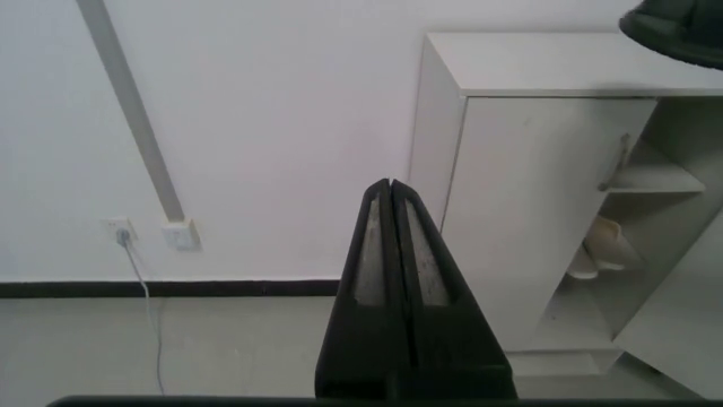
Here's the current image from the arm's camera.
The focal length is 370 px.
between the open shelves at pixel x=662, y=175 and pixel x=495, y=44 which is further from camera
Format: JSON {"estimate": "open shelves at pixel x=662, y=175"}
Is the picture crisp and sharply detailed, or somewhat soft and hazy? somewhat soft and hazy
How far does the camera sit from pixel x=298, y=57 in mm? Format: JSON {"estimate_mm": 664}
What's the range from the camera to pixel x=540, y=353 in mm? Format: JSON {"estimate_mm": 948}
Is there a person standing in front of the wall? no
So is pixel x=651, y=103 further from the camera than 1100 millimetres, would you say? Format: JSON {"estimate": false}
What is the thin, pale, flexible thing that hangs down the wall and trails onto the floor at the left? a power cord
